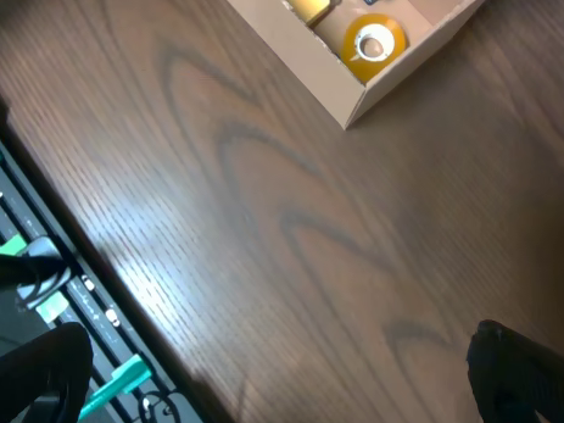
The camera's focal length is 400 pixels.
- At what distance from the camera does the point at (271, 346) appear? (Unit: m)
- 0.353 m
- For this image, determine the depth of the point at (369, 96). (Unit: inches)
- 11.5 in
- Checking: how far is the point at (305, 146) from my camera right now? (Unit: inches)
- 14.4 in
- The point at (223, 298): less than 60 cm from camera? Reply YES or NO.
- YES
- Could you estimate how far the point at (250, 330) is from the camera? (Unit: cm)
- 35.4 cm
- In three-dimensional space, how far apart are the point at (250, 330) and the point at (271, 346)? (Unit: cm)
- 2.3 cm
